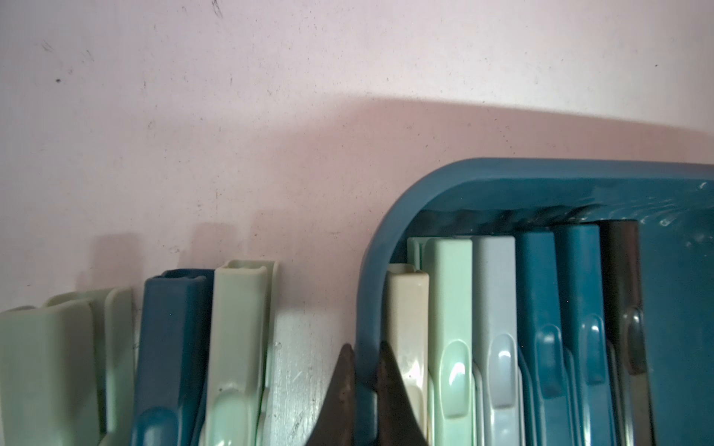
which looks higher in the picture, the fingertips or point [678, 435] The fingertips
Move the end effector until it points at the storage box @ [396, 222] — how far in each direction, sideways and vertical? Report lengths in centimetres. Right by 1.4 cm, up by 4.7 cm
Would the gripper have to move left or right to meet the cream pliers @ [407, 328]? Right
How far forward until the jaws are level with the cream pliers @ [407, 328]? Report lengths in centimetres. Approximately 1.9 cm
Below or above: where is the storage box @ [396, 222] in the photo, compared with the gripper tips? Above
